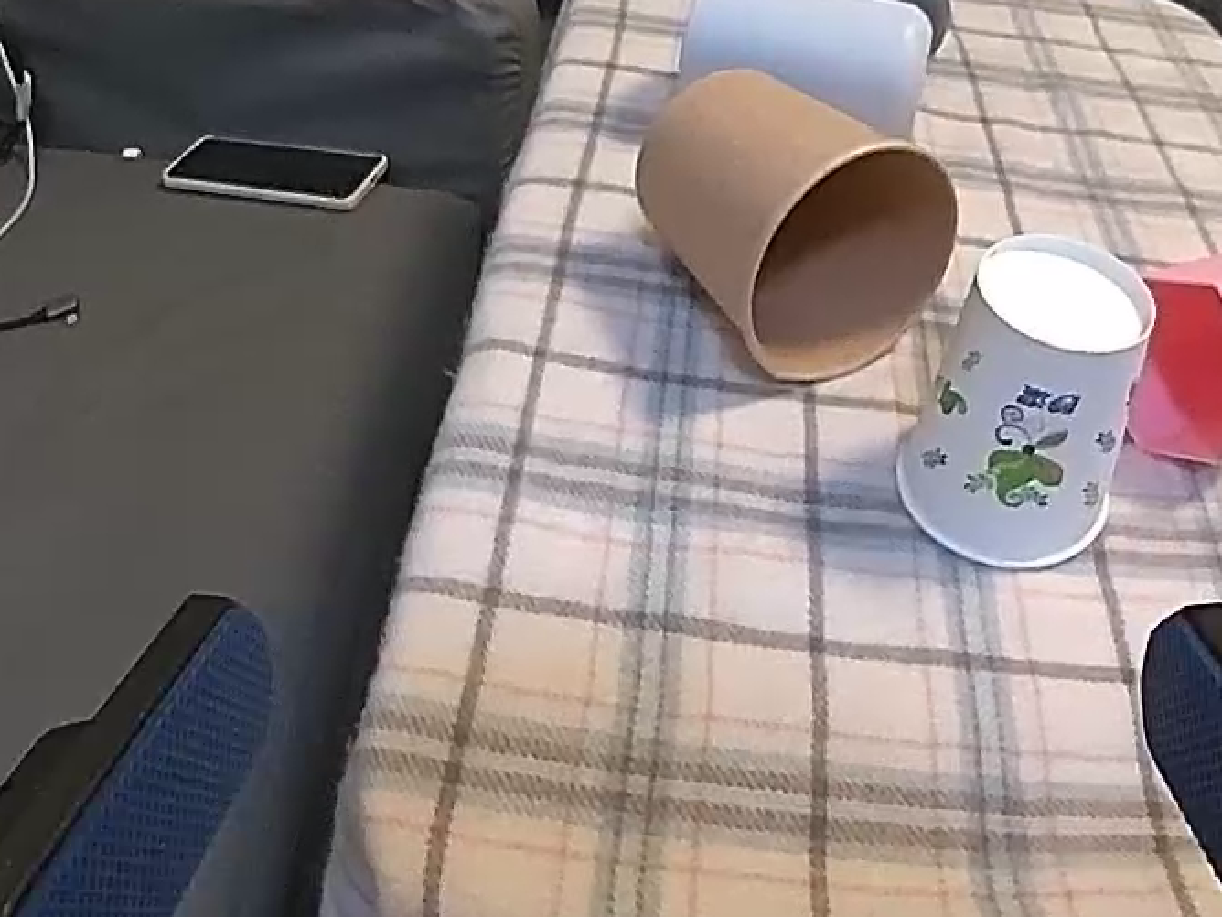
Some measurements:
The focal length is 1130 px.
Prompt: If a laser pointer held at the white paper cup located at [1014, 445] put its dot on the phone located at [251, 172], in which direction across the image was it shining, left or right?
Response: left

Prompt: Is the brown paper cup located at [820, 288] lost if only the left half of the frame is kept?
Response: yes

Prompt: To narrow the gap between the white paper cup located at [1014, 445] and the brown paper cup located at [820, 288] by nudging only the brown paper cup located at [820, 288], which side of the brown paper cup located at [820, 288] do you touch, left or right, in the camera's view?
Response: left

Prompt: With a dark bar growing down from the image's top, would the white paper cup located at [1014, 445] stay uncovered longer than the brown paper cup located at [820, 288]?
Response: yes

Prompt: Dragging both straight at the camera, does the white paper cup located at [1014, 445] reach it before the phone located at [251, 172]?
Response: yes

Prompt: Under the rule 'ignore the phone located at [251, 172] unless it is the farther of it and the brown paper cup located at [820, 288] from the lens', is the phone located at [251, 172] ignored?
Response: no

